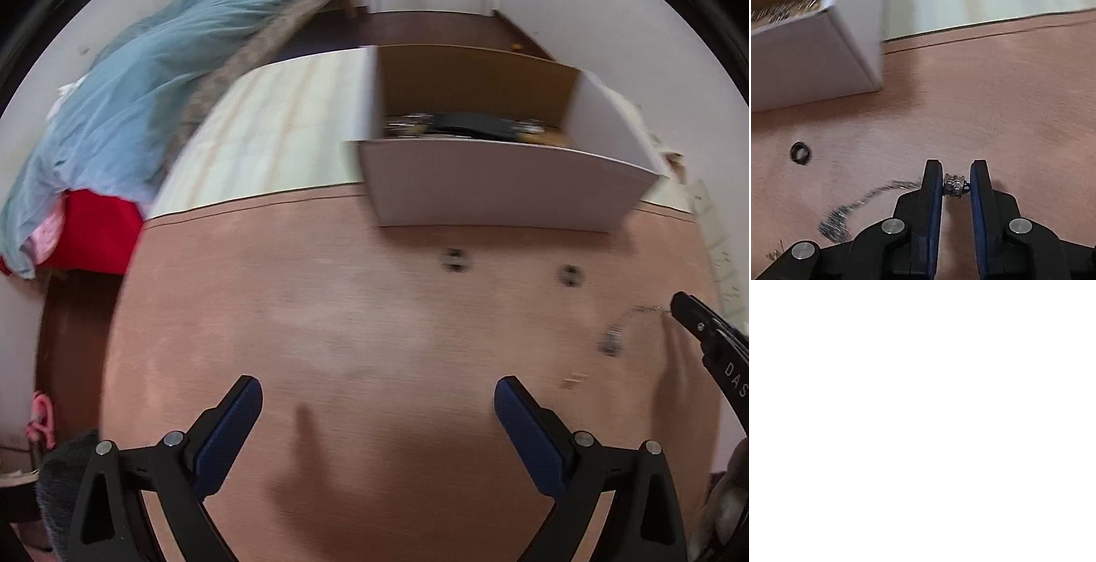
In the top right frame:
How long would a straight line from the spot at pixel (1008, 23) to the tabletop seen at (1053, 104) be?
2.4 in
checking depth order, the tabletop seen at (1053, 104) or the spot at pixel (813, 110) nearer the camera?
The tabletop seen at (1053, 104)
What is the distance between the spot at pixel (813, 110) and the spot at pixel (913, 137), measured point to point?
2.7 in
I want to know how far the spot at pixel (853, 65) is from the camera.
5.7 in
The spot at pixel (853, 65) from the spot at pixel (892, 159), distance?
2.1 in
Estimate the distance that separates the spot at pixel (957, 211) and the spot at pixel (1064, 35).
4.9 in
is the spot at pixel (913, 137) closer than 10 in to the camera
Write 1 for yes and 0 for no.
1
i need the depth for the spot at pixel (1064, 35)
6.3 in
